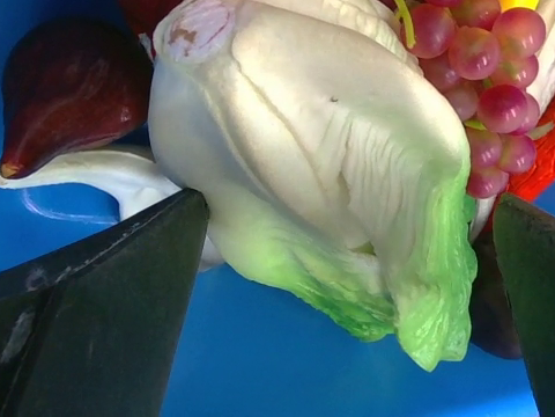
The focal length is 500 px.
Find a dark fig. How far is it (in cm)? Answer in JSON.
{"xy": [78, 68], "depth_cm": 16.3}
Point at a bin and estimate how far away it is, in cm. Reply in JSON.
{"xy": [274, 352], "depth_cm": 21.3}
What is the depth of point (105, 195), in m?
0.225
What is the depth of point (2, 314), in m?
0.066
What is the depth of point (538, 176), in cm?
26.8
